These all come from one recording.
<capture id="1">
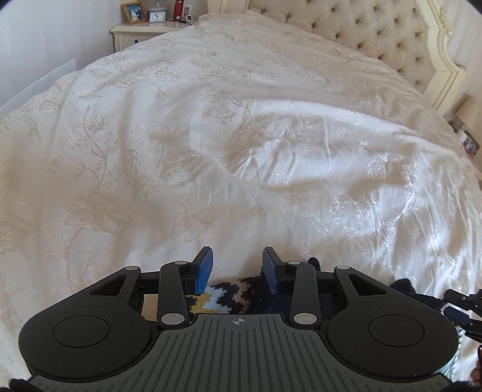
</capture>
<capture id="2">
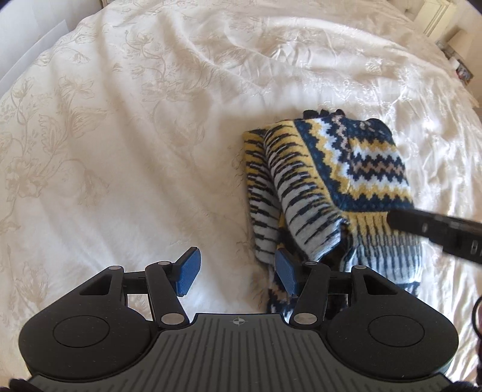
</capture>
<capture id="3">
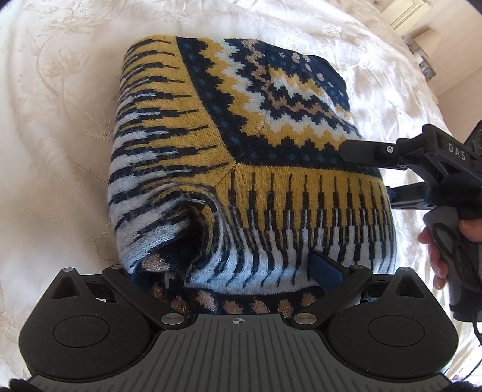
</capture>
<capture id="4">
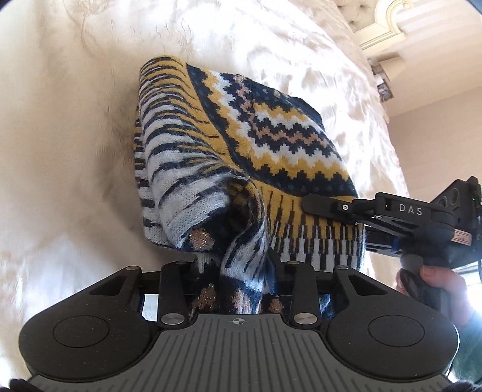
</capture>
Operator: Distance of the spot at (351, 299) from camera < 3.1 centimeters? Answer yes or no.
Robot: No.
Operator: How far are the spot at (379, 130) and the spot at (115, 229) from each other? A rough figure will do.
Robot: 106 centimeters.
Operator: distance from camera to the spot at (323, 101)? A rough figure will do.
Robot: 42 centimeters.
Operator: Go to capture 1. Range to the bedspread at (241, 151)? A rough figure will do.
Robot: 32 centimeters.
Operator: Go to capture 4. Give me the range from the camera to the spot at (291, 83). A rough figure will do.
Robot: 34 centimeters.
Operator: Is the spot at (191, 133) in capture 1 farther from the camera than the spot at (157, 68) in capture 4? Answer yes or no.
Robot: Yes.
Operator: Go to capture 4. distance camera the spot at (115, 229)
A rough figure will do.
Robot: 13 centimeters.
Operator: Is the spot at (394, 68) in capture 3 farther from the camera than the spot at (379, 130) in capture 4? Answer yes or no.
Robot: No.
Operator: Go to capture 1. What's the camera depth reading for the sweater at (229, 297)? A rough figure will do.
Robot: 20 centimeters.
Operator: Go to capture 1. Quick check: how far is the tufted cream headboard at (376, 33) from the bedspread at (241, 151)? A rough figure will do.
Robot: 144 centimeters.
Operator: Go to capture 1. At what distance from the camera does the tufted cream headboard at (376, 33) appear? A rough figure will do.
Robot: 90 centimeters.
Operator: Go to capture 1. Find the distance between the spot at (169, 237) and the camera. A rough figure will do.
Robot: 22 centimeters.
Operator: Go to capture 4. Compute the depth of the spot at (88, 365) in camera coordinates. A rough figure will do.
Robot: 4 centimeters.
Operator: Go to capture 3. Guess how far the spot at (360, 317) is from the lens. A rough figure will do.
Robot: 6 centimeters.
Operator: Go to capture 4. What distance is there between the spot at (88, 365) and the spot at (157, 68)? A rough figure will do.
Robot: 16 centimeters.
